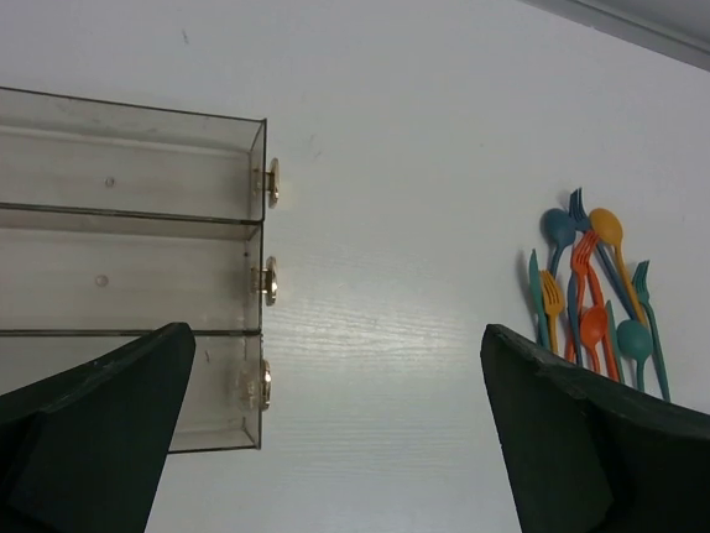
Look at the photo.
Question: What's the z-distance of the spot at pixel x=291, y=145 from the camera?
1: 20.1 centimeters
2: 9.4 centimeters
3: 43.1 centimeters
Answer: 3

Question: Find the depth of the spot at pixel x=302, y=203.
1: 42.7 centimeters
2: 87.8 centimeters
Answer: 1

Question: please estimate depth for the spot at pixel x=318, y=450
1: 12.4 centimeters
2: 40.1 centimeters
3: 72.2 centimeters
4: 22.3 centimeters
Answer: 2

